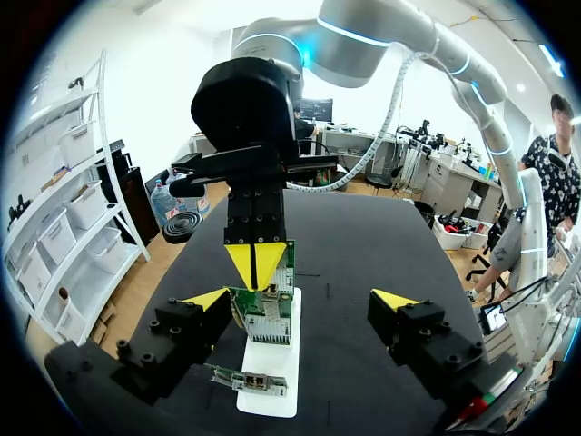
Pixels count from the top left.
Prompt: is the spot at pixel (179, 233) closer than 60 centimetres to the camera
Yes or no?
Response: no

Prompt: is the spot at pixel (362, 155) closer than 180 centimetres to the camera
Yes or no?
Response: no

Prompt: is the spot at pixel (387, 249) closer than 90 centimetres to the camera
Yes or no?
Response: yes

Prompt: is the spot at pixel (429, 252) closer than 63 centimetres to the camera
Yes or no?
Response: yes

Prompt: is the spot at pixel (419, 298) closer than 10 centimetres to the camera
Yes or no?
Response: no

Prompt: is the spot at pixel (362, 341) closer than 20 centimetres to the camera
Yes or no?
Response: no

